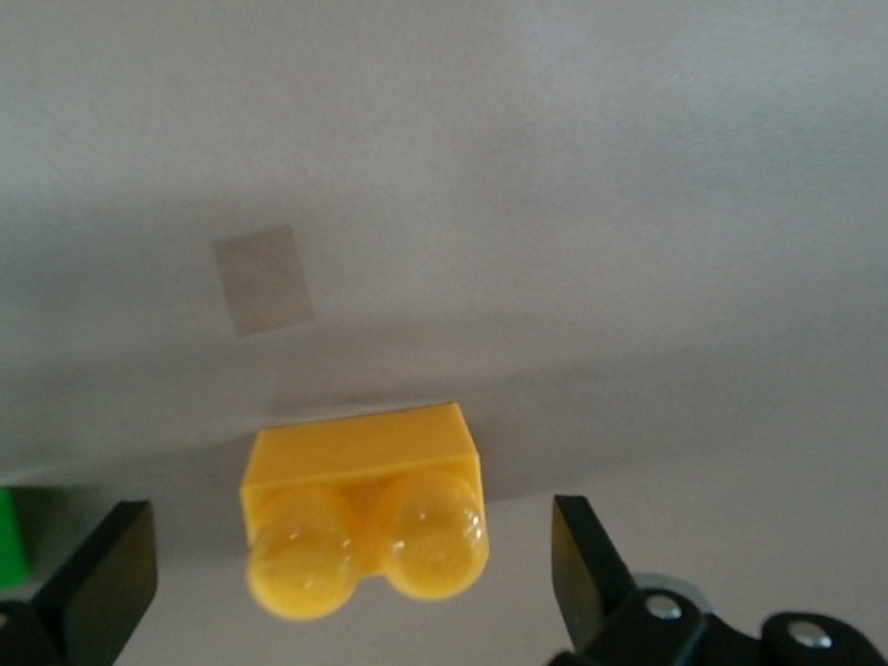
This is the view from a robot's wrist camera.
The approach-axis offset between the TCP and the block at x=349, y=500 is 0.6 cm.
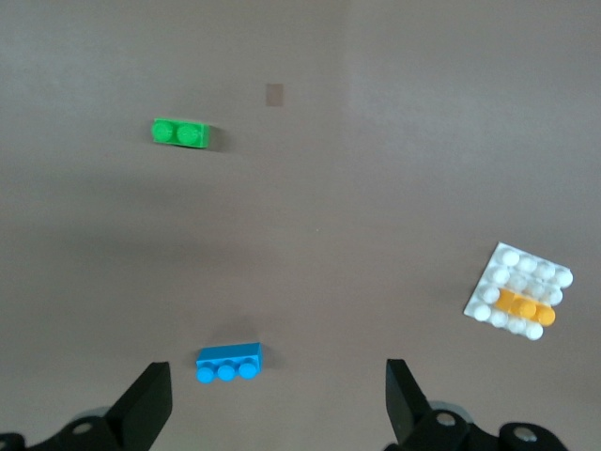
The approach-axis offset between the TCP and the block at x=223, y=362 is 36.7 cm.
